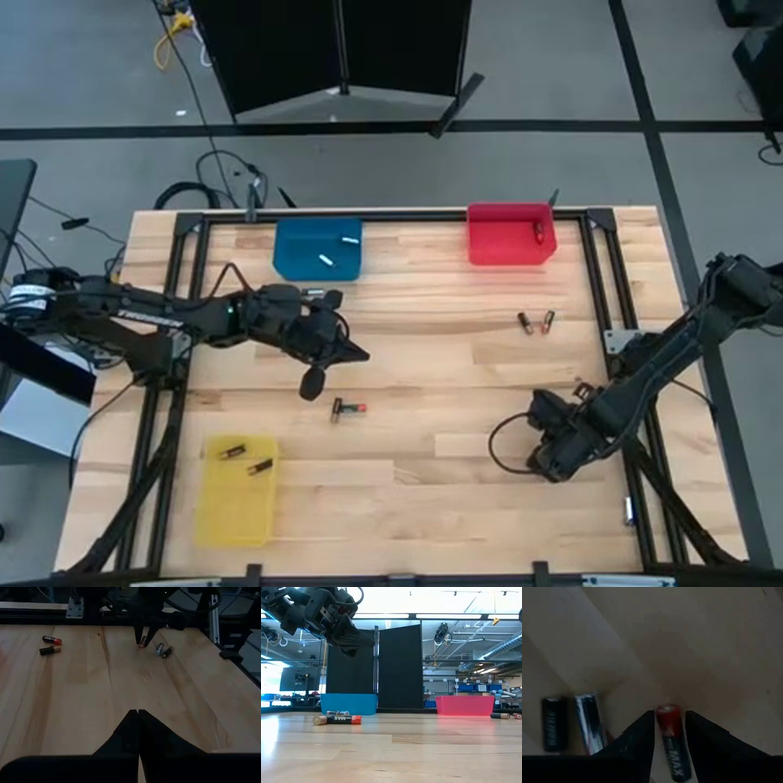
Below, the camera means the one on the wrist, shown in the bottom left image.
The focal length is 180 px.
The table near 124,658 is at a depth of forty-four centimetres.
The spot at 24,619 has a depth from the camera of fifty centimetres.
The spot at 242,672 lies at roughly forty-five centimetres from the camera.
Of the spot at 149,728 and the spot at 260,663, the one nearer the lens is the spot at 149,728.
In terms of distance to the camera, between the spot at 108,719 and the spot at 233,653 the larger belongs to the spot at 233,653.
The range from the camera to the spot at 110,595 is fifty-two centimetres.
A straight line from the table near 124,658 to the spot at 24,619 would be thirty-three centimetres long.
